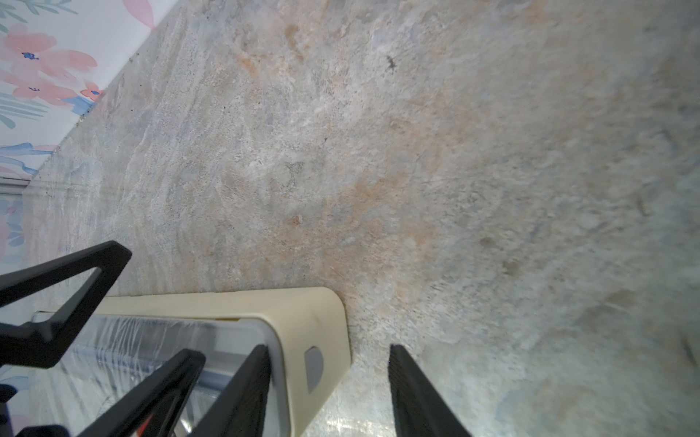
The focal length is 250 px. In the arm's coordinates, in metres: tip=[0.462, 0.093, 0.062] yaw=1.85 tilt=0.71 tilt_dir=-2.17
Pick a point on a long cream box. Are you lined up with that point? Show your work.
Long cream box: pixel (304, 307)
Going straight down, the gripper lands at: (379, 319)
Gap right in the picture ≈ -0.025 m
Gap up in the picture ≈ 0.011 m
Picture right, in the arm's axes = (cos(yaw), sin(yaw)) = (cos(1.85), sin(1.85)) = (-0.276, 0.961)
Picture up, in the arm's axes = (-sin(yaw), cos(yaw)) = (-0.961, -0.276)
Move = gap right × picture right + gap up × picture up = -0.025 × (-0.276, 0.961) + 0.011 × (-0.961, -0.276) = (-0.004, -0.027) m
New position = tip + move = (0.462, 0.093) + (-0.004, -0.027) = (0.458, 0.066) m
Length of the move = √((-0.004)² + (-0.027)²) = 0.027 m
Lined up (within 0.02 m)? 0.027 ≥ 0.02, so no
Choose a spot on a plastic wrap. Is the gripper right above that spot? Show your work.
Plastic wrap: pixel (131, 340)
Going straight down, the gripper lands at: (379, 319)
Gap right in the picture ≈ -0.135 m
Gap up in the picture ≈ -0.016 m
Picture right, in the arm's axes = (cos(yaw), sin(yaw)) = (cos(1.85), sin(1.85)) = (-0.276, 0.961)
Picture up, in the arm's axes = (-sin(yaw), cos(yaw)) = (-0.961, -0.276)
Move = gap right × picture right + gap up × picture up = -0.135 × (-0.276, 0.961) + (-0.016) × (-0.961, -0.276) = (0.053, -0.125) m
New position = tip + move = (0.462, 0.093) + (0.053, -0.125) = (0.515, -0.032) m
Length of the move = √(0.053² + (-0.125)²) = 0.136 m
Lined up (within 0.02 m)? 0.136 ≥ 0.02, so no
